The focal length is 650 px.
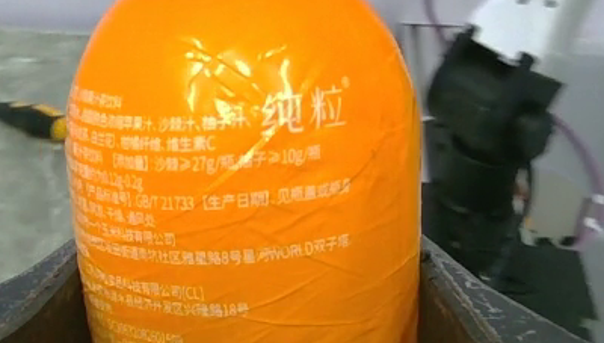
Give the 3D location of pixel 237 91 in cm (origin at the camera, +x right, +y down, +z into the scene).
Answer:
(-0.9, -1.1, 9.0)

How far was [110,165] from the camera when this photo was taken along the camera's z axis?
96 millimetres

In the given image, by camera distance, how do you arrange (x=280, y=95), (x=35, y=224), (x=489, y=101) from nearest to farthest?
1. (x=280, y=95)
2. (x=489, y=101)
3. (x=35, y=224)

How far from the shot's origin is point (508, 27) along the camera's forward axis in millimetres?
433

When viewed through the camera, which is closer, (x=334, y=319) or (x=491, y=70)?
(x=334, y=319)

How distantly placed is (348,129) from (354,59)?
11 millimetres

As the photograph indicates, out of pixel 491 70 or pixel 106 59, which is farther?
pixel 491 70

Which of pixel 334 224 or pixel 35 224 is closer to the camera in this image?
pixel 334 224

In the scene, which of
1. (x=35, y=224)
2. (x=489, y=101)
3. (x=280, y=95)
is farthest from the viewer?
(x=35, y=224)

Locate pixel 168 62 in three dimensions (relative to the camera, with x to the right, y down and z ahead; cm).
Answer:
(-1.9, -1.5, 9.2)

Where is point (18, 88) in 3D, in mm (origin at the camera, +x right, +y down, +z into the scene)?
(-288, -84, 656)

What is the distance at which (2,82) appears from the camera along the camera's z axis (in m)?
0.66

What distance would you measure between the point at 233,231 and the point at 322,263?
1.4 centimetres

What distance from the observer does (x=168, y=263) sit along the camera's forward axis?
0.10 meters

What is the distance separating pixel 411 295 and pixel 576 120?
0.60 meters

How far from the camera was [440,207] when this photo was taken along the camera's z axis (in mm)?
527

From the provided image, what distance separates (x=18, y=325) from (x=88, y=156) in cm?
2.7

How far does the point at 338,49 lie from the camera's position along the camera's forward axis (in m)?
0.10

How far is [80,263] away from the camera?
108 mm

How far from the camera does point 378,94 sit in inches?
3.91

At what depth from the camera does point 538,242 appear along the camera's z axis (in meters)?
0.53

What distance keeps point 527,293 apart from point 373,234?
1.381 feet
